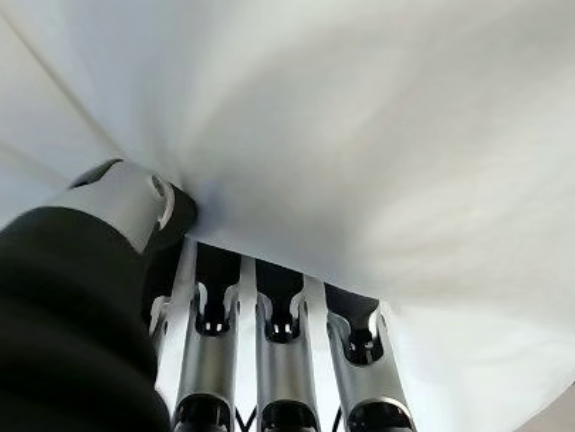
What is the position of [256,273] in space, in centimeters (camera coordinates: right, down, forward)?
(-0.9, 1.6, 12.1)

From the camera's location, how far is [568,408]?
0.422m

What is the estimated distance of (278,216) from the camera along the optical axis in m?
0.123

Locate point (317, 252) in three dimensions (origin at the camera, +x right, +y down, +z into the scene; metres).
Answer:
(0.008, 0.010, 0.125)

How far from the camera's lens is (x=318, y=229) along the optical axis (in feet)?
0.409

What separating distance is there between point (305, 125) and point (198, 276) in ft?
0.163

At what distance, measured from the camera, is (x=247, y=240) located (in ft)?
0.404

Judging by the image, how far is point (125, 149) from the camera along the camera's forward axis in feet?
0.408

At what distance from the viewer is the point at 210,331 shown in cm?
10.9

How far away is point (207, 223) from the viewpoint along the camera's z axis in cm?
12.3

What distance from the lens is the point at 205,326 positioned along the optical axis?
11.0cm

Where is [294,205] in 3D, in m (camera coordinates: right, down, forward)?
(0.002, -0.003, 0.123)

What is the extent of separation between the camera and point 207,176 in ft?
0.399
